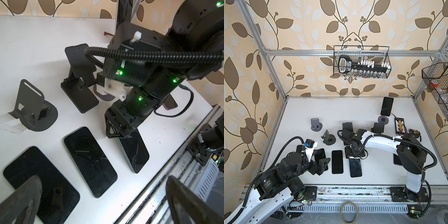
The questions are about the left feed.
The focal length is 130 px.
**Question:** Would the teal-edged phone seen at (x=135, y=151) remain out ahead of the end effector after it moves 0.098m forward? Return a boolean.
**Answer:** true

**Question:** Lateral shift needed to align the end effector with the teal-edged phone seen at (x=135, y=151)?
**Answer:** right by 0.087m

